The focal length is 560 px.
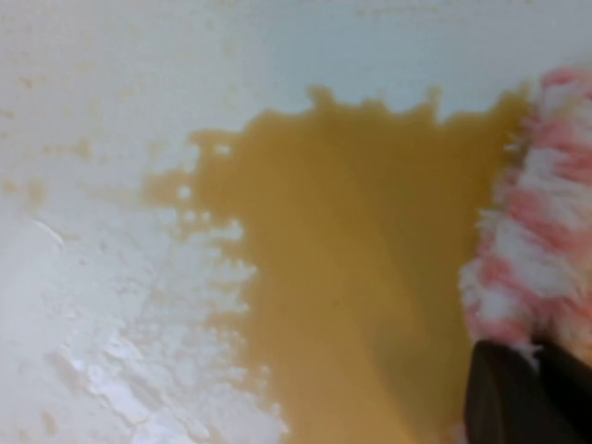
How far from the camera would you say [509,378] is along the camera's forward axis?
0.310 feet

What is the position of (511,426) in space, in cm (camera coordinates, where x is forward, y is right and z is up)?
(8.0, 3.2, -2.8)

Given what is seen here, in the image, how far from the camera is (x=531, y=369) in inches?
3.95

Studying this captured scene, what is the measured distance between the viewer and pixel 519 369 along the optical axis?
0.099 metres

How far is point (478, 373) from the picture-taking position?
0.108 m

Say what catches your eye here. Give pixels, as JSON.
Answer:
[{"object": "cloth", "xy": [541, 213]}, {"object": "spill", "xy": [370, 260]}]

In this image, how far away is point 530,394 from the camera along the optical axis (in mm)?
90

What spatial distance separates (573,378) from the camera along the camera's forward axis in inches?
3.74

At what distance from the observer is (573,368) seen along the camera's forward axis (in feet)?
0.323

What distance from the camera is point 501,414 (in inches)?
3.31
